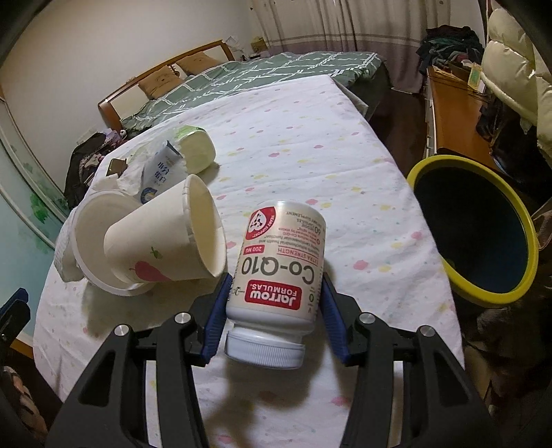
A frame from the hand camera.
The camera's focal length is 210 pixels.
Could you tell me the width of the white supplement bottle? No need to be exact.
roughly 42mm
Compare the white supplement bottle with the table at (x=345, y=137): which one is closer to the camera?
The white supplement bottle is closer to the camera.
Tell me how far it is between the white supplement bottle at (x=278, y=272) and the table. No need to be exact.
197mm or so.
